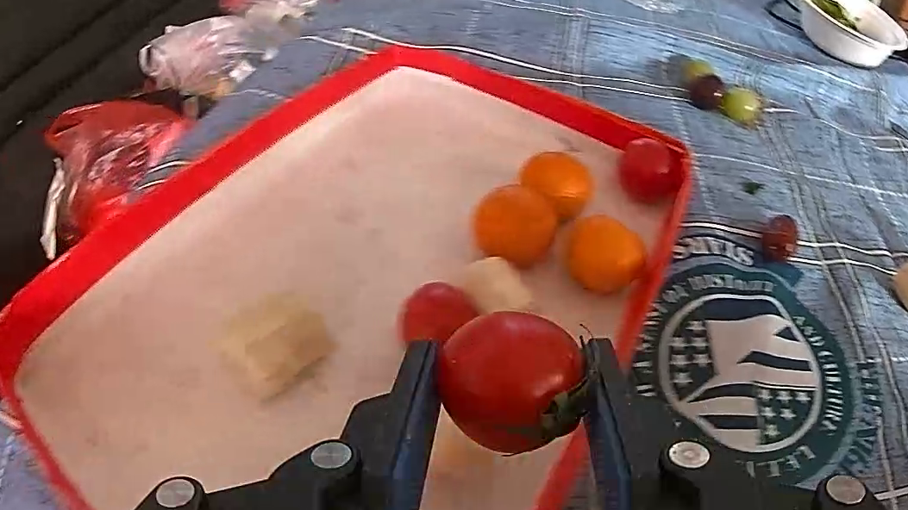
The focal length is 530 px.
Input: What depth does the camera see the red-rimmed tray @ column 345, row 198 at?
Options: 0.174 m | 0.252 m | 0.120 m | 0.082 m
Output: 0.252 m
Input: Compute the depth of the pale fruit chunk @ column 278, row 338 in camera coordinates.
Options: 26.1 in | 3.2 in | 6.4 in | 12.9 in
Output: 6.4 in
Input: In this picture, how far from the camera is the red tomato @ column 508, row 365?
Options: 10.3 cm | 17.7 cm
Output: 10.3 cm
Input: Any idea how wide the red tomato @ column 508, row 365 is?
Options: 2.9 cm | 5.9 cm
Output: 2.9 cm
